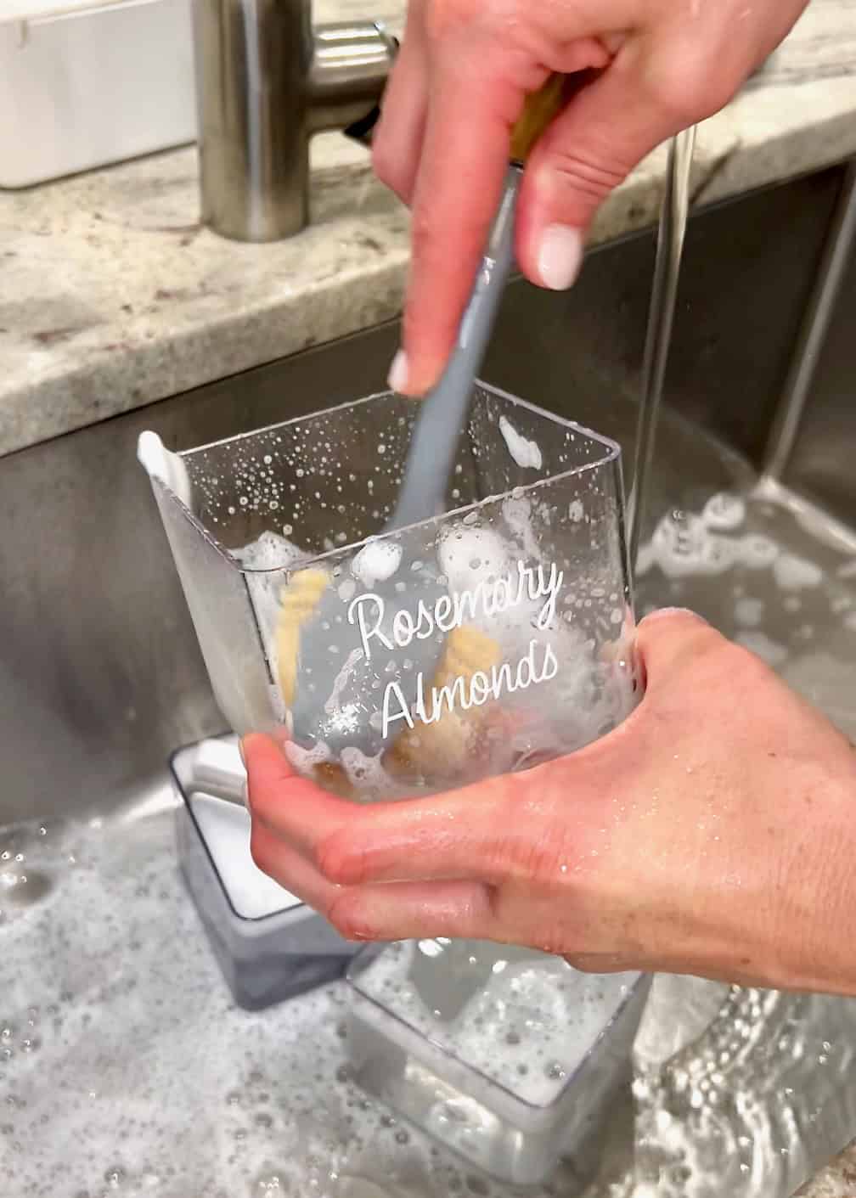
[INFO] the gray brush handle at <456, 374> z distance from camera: 50 cm.
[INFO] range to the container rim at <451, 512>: 46 cm.
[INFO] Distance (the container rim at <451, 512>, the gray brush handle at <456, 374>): 6 cm.
